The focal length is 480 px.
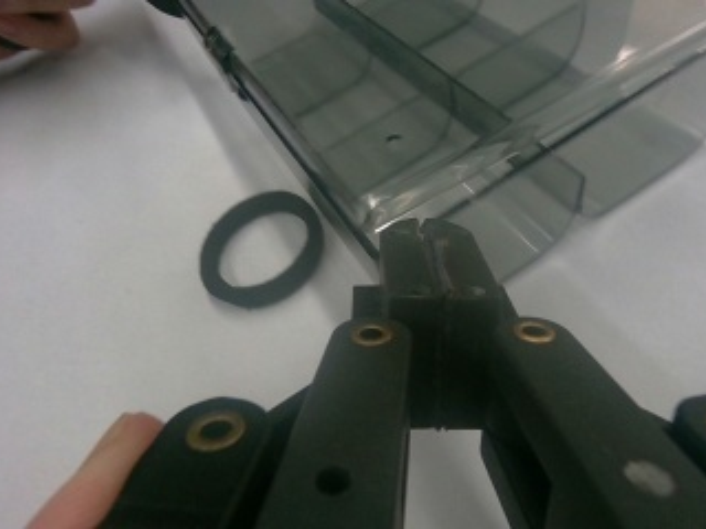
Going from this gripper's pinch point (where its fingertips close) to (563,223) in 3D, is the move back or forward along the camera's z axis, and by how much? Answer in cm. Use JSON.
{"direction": "forward", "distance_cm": 2.6}

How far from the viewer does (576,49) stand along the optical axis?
0.188m

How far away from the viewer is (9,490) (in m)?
0.145

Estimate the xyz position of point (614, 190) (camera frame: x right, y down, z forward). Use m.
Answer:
(0.078, -0.022, 0.138)

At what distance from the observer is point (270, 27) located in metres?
0.243

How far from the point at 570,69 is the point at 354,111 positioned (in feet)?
0.289

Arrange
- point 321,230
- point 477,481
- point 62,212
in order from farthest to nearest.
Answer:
point 62,212, point 321,230, point 477,481

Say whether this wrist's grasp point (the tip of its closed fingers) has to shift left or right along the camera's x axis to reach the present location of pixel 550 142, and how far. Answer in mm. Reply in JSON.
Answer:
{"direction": "right", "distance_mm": 28}

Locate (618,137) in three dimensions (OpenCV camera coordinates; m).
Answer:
(0.068, -0.032, 0.118)

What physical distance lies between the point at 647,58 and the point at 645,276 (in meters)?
0.058

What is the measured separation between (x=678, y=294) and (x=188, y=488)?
0.129 m

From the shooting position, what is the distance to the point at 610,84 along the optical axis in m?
0.110

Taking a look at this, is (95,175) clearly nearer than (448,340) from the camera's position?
No

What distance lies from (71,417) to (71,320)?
0.127 feet

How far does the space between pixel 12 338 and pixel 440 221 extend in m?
0.166

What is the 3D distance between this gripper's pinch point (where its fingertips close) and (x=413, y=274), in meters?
0.029

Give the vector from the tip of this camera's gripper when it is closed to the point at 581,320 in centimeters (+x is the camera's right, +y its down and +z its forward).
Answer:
(4.6, 0.9, 1.6)

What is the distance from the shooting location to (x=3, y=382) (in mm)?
170

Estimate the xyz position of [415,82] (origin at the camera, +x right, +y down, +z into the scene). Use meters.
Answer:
(0.027, -0.077, 0.201)

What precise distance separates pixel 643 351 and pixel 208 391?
12.2 centimetres

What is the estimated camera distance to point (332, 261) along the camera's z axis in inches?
6.32

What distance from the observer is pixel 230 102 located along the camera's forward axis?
0.760 feet

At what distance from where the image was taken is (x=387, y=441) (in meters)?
0.053

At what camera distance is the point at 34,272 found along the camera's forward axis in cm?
20.0

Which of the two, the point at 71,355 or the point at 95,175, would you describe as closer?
the point at 71,355

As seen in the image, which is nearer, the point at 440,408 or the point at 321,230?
the point at 440,408

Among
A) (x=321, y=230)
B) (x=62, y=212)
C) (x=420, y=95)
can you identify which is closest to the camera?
(x=321, y=230)
